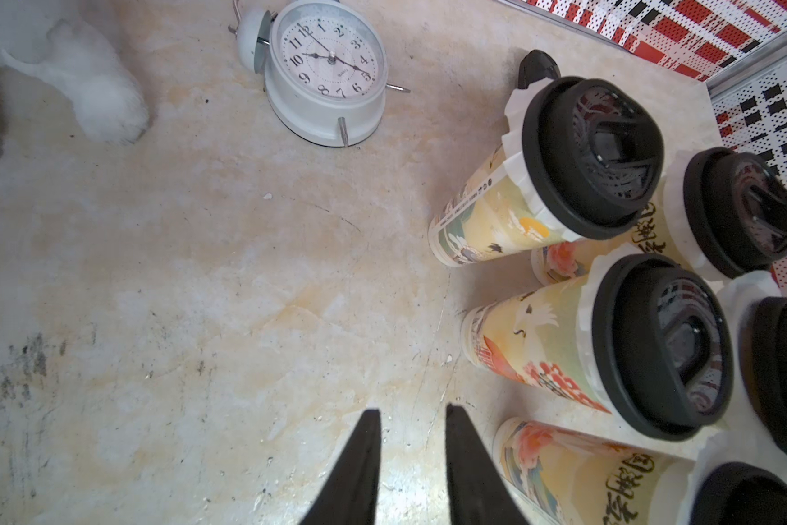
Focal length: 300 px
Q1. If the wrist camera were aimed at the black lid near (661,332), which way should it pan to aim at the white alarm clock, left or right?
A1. Left.

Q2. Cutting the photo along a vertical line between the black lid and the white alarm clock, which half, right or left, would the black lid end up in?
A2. Right.

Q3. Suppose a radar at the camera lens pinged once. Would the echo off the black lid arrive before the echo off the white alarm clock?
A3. Yes.

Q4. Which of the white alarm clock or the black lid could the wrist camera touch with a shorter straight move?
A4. The black lid.

